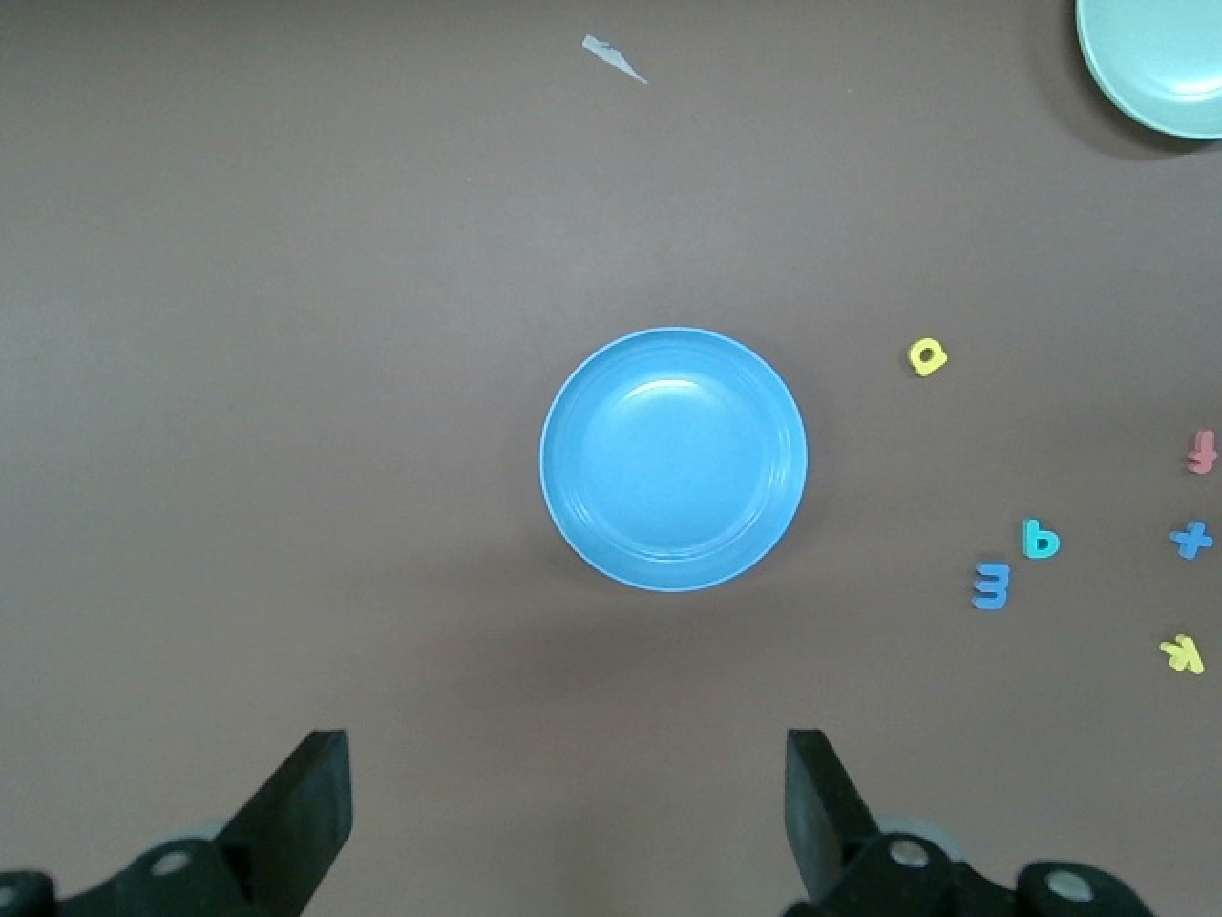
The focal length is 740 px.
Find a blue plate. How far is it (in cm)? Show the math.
Location: (674, 459)
Endpoints: (539, 459), (808, 459)
Apparent size = 808 - 539 = 269 px
Physical size ~ 20.0 cm
Depth = focal length * physical size / apparent size = 740 * 20.0 / 269 = 55.0 cm
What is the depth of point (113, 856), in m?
0.610
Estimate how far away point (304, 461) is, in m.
0.571
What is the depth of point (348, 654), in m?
0.590
